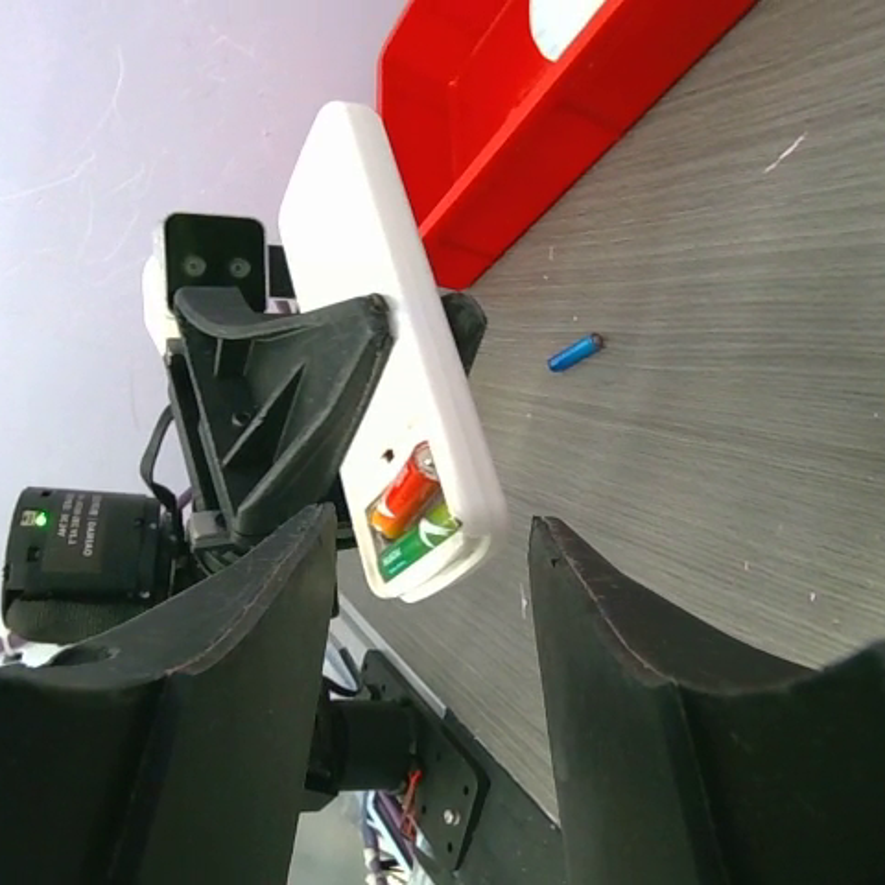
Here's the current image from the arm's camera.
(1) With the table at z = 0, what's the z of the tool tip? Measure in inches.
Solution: 8.3
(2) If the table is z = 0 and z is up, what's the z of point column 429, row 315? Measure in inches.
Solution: 8.3
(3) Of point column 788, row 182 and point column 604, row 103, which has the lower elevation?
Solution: point column 788, row 182
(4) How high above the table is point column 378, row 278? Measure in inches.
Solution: 8.7
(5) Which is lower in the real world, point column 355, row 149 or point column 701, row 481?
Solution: point column 701, row 481
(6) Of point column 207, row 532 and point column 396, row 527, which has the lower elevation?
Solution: point column 396, row 527
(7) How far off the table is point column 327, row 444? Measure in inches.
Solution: 8.6
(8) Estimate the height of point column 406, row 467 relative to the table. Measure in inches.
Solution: 8.2
